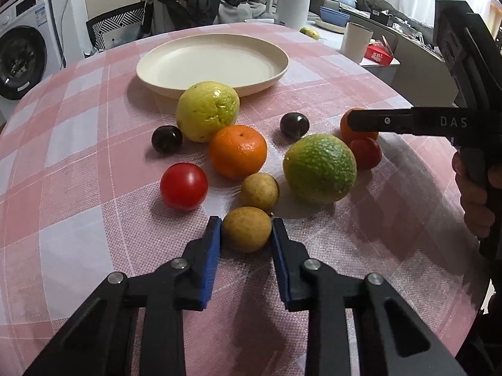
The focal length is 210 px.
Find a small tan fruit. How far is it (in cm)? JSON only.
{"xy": [247, 229], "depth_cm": 11.8}
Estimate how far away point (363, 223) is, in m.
0.157
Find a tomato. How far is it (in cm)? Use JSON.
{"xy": [183, 186], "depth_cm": 14.1}
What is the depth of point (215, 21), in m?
1.174
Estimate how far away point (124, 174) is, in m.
0.174
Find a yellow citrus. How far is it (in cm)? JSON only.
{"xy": [207, 111], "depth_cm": 16.8}
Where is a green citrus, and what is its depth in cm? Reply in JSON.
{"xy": [320, 168], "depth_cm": 13.7}
